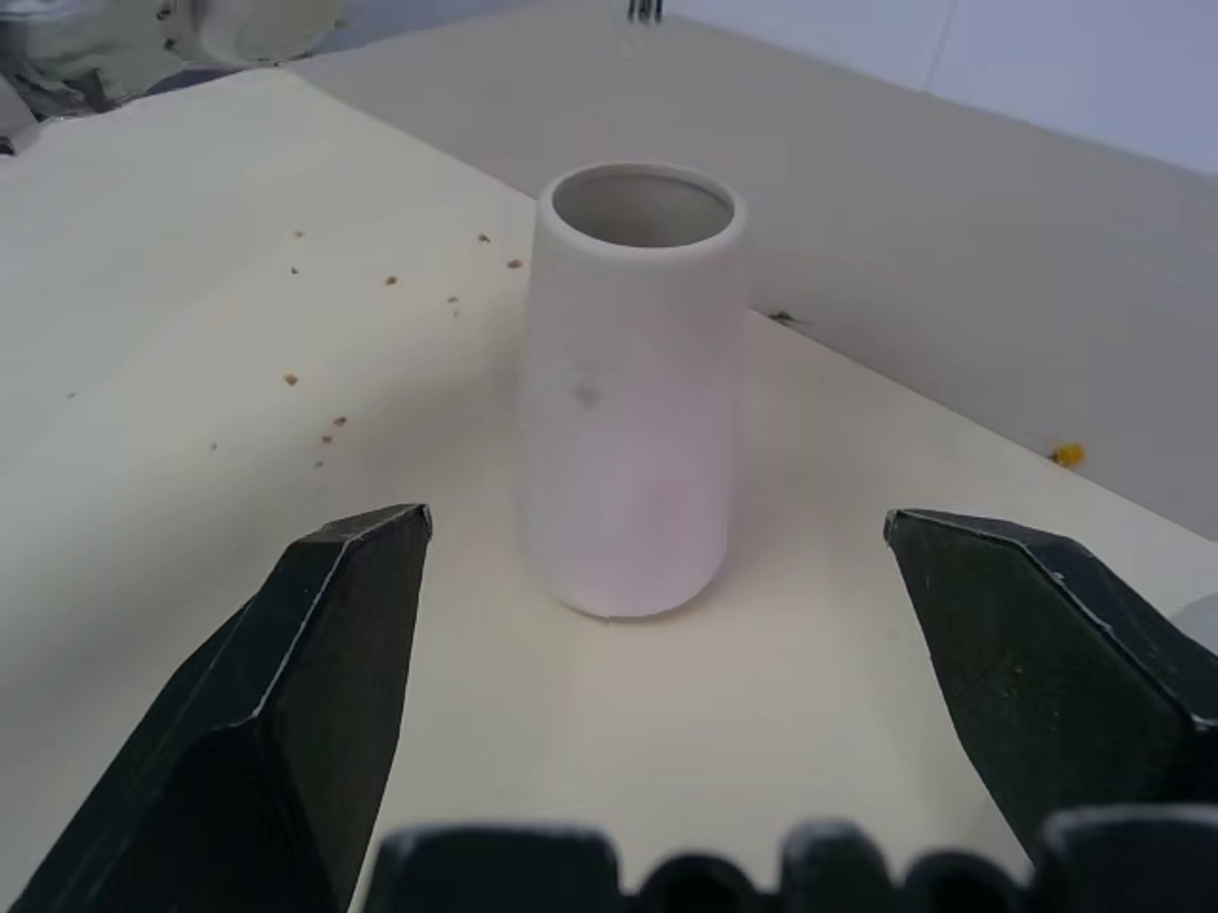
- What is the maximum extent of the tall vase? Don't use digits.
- fifteen centimetres
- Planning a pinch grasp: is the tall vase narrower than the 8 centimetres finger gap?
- yes
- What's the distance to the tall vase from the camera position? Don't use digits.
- nineteen centimetres
